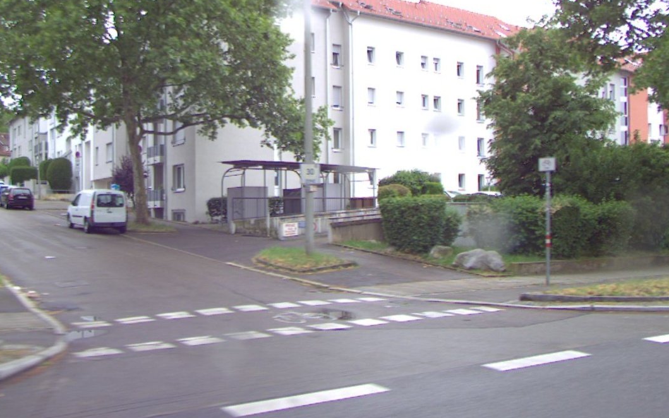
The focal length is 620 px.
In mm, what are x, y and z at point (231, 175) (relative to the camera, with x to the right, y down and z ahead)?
(-5911, -1819, 35201)

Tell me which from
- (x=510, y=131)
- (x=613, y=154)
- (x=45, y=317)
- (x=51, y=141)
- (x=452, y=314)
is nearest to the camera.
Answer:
(x=45, y=317)

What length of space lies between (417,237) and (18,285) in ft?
38.2

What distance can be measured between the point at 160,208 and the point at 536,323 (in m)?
33.0

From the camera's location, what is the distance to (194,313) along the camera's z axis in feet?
32.2

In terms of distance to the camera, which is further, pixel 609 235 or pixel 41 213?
pixel 41 213

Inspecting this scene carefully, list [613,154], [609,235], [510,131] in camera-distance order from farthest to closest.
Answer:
1. [510,131]
2. [613,154]
3. [609,235]

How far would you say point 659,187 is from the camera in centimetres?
2343

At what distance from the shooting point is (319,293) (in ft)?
41.8

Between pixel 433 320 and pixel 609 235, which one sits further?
pixel 609 235

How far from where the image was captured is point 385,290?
13266mm

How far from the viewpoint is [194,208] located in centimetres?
3370

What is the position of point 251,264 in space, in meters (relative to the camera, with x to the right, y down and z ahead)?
(-2.31, 1.46, 16.99)

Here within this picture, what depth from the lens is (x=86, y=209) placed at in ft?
81.7

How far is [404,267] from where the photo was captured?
17.0 metres

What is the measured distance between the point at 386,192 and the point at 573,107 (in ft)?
24.0

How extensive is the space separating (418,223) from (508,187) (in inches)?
274

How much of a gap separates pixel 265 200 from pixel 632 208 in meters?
14.9

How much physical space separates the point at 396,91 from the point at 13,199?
2689cm

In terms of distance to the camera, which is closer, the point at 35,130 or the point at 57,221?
the point at 57,221

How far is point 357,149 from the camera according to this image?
42.0 m

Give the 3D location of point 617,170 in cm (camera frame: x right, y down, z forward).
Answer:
(929, -124, 2237)

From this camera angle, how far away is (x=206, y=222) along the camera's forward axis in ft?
98.9
